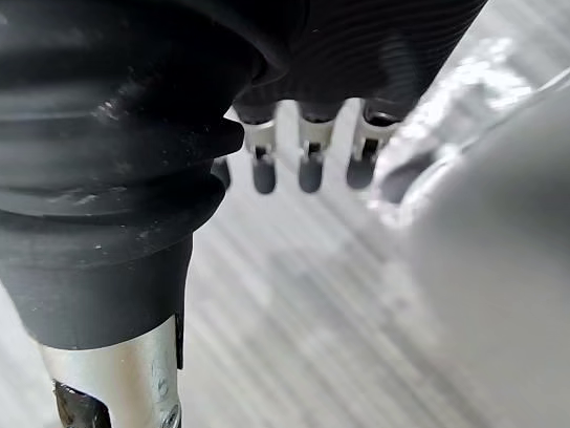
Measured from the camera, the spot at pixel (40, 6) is 3.5cm away.
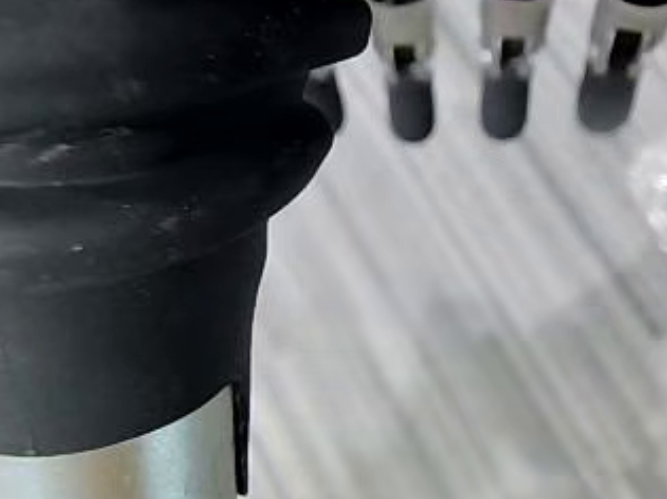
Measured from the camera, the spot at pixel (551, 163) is 56.9cm away.
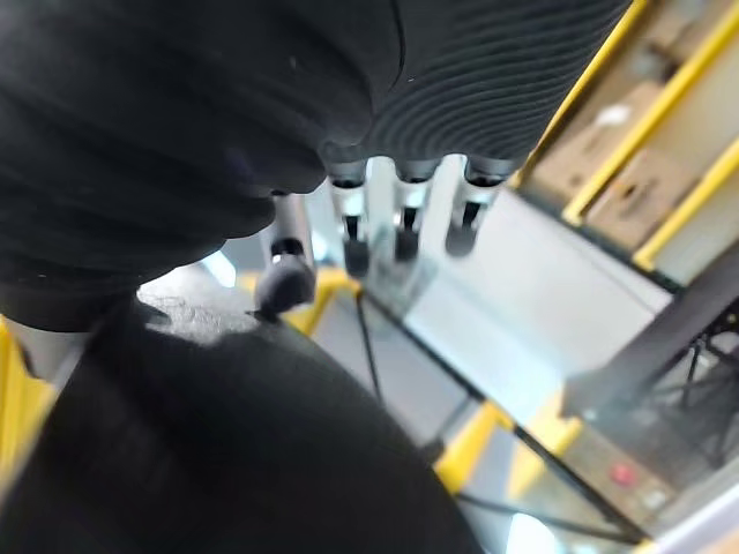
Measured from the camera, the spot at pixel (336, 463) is 7.3cm away.
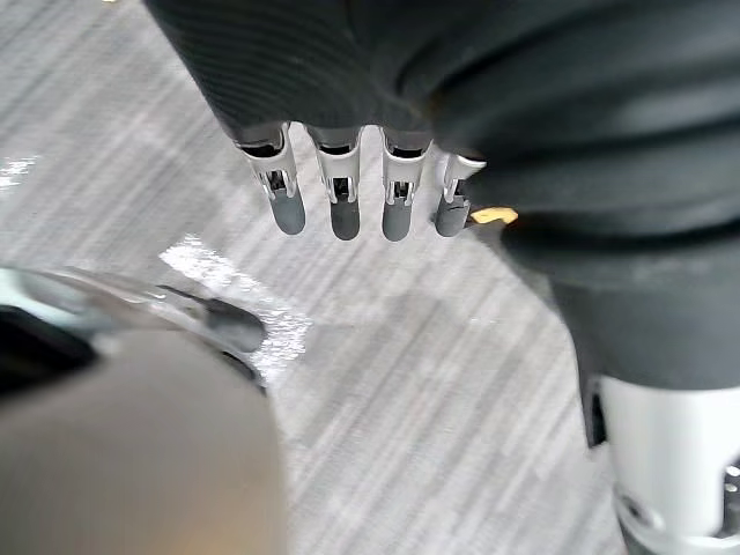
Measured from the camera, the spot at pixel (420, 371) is 64.5cm away.
